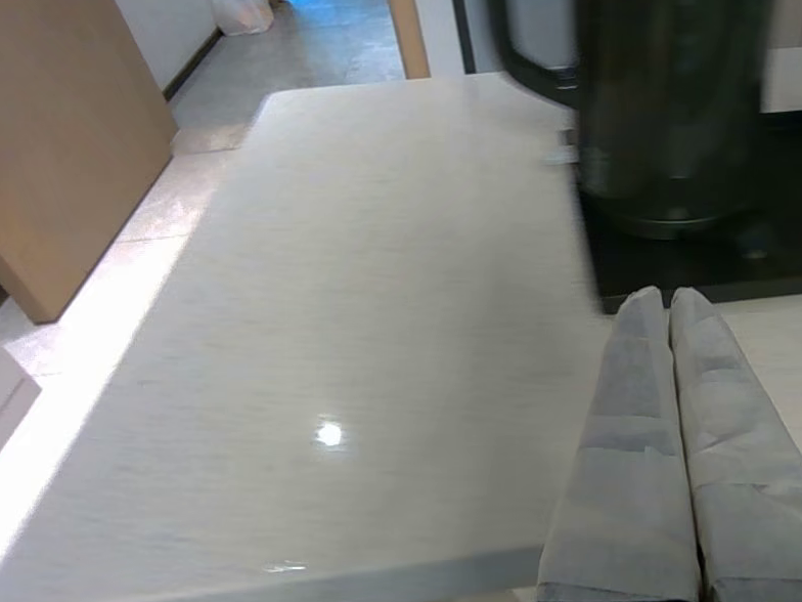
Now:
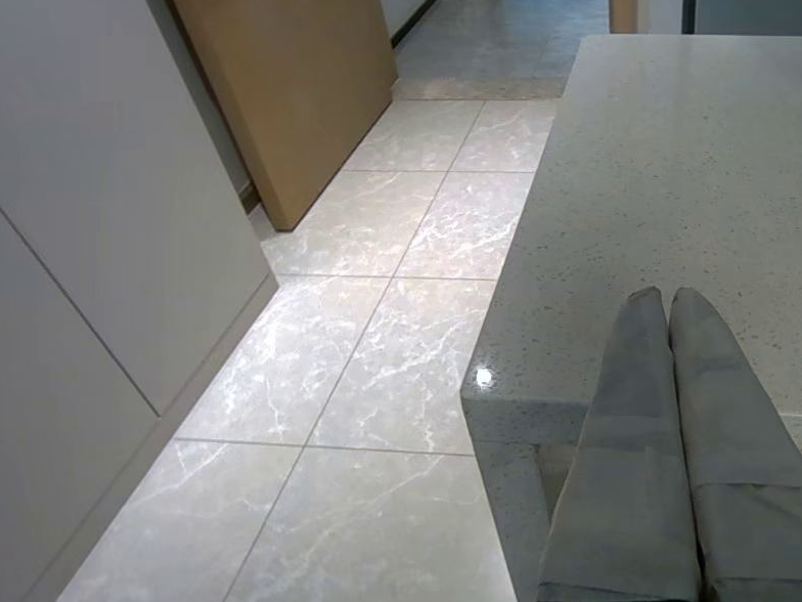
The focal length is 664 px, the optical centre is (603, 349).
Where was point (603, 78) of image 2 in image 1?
[281, 145]
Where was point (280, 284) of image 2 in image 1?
[44, 386]
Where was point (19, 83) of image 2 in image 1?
out of view
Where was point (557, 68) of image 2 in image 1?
hidden
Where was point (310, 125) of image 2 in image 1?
[61, 200]
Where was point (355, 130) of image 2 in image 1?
[128, 196]
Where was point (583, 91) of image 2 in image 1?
[253, 164]
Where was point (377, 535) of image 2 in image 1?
out of view
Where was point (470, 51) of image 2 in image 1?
[260, 93]
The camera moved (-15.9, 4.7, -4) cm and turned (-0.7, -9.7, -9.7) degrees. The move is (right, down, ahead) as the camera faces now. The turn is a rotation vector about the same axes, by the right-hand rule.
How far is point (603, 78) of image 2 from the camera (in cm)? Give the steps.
Match in image 1: (281, 145)
Lens distortion: small
With the camera's turn undone = (281, 145) rotated by (0.7, 9.7, 9.7) degrees = (445, 109)
Disparity in x = 445 - 603 = -158 px
Pixels from centre = 445 - 603 = -158 px
Depth = (focal length × move right - pixels from centre × move ahead) / disparity = (664 × (-15.9) - (-158) × (-4)) / (-158) = (-10557.6 - 632) / (-158) = -11189.6 / (-158) = 70.8 cm
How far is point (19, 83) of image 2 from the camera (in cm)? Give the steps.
Match in image 1: out of view, so can't triangulate
Depth ≈ 97.7 cm
